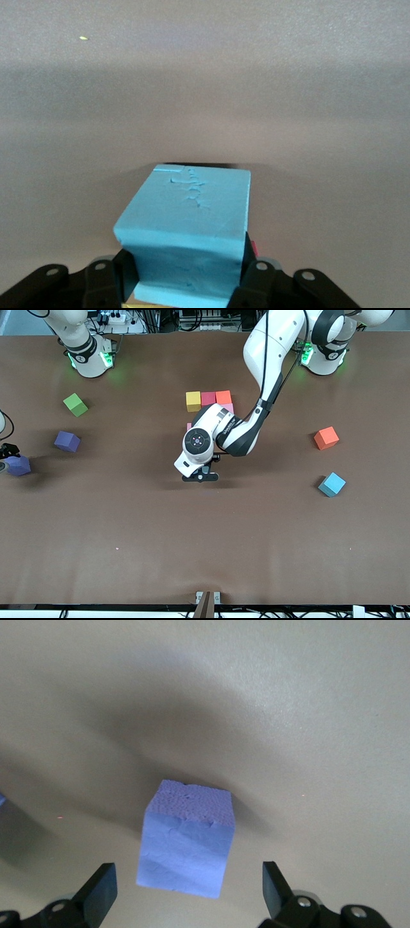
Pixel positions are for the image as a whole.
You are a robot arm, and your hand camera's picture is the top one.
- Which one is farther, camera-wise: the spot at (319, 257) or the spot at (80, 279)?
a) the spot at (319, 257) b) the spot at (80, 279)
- a
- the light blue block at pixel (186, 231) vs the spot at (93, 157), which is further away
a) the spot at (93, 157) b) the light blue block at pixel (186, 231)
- a
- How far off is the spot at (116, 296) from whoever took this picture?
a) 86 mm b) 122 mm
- a
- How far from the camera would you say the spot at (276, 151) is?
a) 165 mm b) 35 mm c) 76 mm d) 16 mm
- a
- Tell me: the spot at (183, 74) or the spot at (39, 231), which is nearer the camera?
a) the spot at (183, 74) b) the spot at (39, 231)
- a
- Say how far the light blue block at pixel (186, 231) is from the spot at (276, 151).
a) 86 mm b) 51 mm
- a
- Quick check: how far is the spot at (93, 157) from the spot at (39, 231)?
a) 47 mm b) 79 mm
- b
